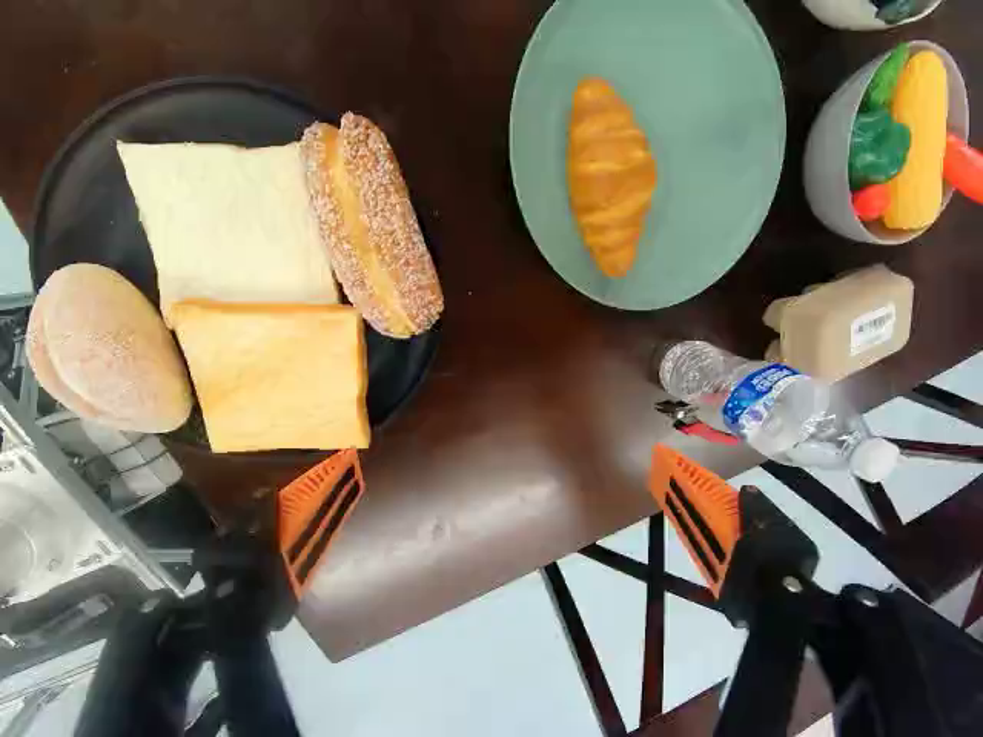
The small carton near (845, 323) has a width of 9.3cm.
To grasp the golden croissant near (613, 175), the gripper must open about 6.5cm.
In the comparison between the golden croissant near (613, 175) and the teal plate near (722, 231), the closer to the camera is the golden croissant.
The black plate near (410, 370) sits 30.1cm from the camera.
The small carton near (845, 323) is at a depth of 33.8cm.
